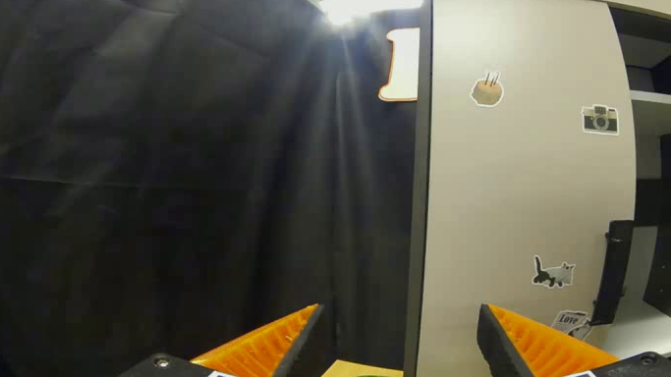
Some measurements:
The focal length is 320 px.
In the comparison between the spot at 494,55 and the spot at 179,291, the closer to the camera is the spot at 494,55.
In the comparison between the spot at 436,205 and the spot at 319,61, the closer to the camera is the spot at 436,205.
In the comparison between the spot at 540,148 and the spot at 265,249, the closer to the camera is the spot at 540,148.
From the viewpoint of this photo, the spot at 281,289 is 841mm away.
